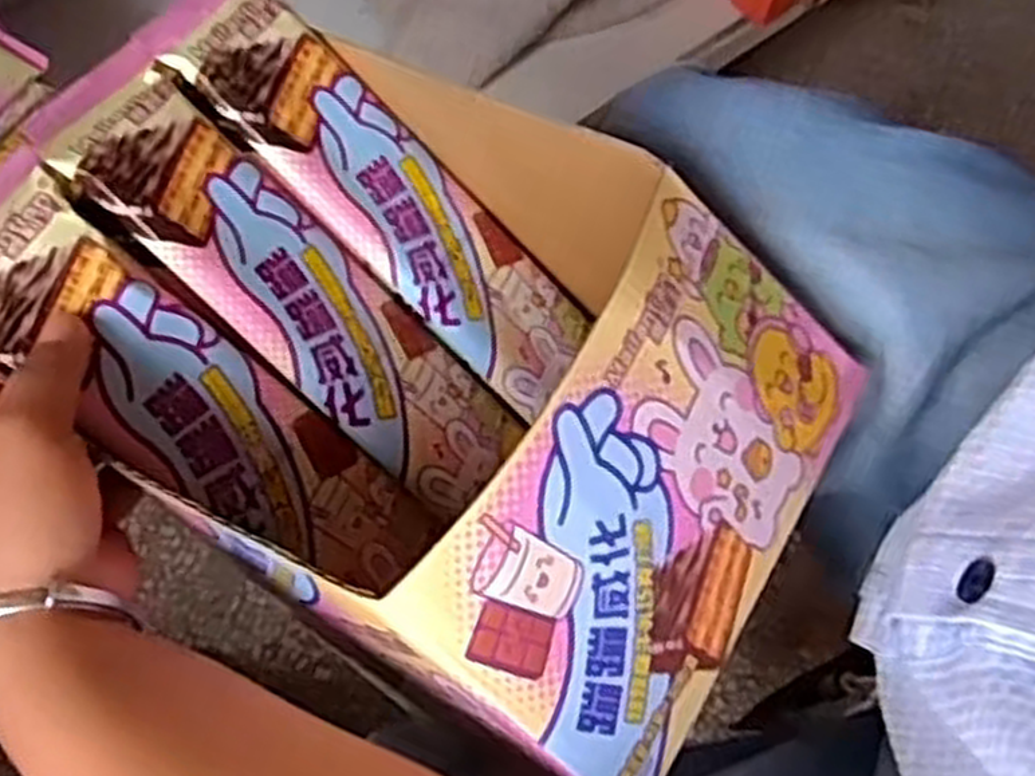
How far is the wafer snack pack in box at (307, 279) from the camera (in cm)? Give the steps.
Opposite edges: (72, 85), (472, 501)
True size ≈ 21.6 cm
Size in the image = √((472 − 72)² + (501 − 85)²) = 577 px
Focal length ≈ 1060 px
Depth = focal length × true size / size in the image = 1060 × 21.6 / 577 = 39.7 cm
